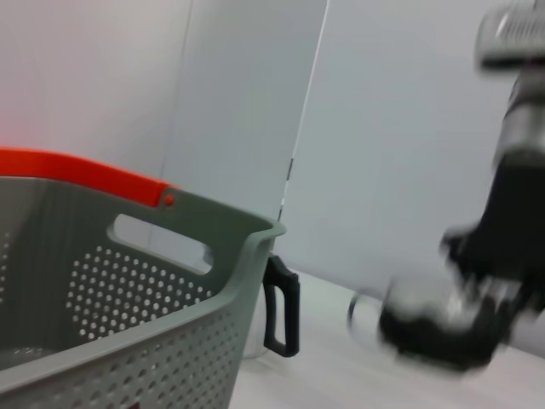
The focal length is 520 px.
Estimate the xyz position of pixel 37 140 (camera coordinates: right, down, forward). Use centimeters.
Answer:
(-21.3, -6.3, 48.5)

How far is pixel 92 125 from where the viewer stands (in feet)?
1.755

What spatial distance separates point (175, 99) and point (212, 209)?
259 millimetres

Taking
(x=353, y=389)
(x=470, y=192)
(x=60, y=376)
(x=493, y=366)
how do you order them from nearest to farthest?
(x=60, y=376) < (x=353, y=389) < (x=493, y=366) < (x=470, y=192)

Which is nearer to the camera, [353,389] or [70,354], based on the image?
[70,354]

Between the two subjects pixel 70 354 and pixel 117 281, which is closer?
pixel 70 354

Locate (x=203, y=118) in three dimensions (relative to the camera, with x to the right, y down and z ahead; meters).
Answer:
(-0.086, -0.121, 0.693)

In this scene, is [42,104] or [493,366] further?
[493,366]

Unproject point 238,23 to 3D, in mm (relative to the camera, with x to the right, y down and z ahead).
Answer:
(-38, -248, 700)

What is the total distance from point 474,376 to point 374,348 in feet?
0.435

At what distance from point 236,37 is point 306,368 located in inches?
17.19

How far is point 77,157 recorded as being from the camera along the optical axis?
0.479m

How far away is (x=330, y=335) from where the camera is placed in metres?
0.702

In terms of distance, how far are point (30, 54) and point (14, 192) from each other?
120 millimetres

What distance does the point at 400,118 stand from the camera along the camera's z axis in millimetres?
889

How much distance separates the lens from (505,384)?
67.6cm

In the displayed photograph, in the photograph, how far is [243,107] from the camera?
772 mm

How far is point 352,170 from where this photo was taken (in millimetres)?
931

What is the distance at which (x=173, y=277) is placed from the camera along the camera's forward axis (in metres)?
0.444

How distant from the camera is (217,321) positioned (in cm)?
31.8

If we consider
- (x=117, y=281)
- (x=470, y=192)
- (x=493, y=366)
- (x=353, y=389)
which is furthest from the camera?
(x=470, y=192)

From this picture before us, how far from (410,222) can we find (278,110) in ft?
0.986

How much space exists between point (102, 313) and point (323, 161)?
0.570 metres
